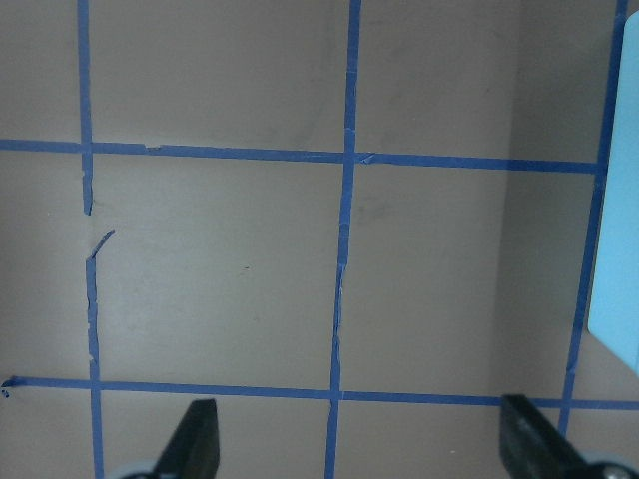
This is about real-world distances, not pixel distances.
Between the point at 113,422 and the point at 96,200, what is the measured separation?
235 mm

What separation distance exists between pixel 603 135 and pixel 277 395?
408 millimetres

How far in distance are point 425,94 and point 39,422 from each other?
0.517 meters

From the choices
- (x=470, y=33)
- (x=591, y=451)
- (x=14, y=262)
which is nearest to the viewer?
(x=470, y=33)

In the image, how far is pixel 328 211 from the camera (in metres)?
0.445

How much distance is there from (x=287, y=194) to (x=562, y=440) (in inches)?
13.86

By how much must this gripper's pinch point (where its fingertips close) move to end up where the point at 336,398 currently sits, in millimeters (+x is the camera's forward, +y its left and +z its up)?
(319, -1, -109)

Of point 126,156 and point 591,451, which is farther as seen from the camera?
point 591,451

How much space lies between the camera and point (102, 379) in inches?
18.73

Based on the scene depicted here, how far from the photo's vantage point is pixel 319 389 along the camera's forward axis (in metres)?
0.477

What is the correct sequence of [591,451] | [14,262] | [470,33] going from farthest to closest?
1. [591,451]
2. [14,262]
3. [470,33]

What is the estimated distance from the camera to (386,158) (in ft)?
1.429

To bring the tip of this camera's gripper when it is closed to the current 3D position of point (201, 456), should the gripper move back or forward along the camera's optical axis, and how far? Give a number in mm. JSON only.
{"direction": "back", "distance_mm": 34}

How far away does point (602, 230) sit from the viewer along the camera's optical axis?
442 mm

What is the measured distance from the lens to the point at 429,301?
18.12 inches

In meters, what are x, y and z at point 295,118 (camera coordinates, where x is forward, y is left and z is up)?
(0.429, 0.028, 0.110)

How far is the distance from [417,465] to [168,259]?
339 millimetres

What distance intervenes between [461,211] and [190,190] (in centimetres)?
26.1

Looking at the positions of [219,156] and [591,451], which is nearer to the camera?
[219,156]

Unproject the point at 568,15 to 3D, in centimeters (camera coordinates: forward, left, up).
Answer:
(41.3, -21.9, 19.9)

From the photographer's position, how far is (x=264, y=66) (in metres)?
0.421

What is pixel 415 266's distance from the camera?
1.490 ft

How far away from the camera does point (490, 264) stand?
0.453 metres

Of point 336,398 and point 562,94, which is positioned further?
point 336,398

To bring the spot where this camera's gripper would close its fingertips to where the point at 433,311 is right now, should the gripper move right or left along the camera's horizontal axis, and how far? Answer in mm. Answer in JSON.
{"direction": "right", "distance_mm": 97}

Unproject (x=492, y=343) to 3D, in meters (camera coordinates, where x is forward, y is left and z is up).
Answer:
(0.468, -0.169, -0.109)

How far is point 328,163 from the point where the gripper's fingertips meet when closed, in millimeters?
306
